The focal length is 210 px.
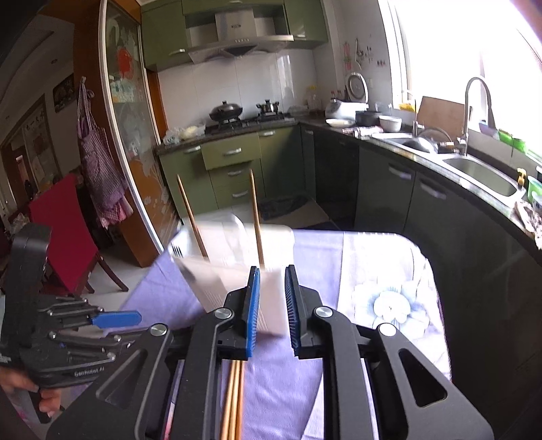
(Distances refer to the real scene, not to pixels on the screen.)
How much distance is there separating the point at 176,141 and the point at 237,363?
1.967 m

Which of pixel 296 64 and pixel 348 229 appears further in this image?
pixel 296 64

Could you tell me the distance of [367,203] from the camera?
105.7 cm

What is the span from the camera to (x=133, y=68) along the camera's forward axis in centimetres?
108.1

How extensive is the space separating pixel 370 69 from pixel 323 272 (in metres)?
1.762

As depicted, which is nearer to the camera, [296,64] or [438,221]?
[438,221]

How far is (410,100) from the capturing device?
3.527 feet

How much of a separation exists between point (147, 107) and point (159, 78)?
1.774ft

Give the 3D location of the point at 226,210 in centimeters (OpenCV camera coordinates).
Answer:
(-42.6, -13.3, 204.7)

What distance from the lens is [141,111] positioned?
4.374ft

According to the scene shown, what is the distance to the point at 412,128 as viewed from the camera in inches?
41.28

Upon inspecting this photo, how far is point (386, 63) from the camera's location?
1.038 m

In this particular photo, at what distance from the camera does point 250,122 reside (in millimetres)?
1807

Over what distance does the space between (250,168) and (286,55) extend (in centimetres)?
143.8

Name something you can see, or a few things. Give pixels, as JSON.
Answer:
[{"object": "caddy", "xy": [237, 261]}, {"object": "sink", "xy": [481, 173]}, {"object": "red chair", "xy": [64, 234]}]

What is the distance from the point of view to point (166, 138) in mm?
1719

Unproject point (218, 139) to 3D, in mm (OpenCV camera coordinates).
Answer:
(-422, -701, 1606)

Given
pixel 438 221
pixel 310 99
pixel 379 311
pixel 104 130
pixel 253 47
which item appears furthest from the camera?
pixel 310 99
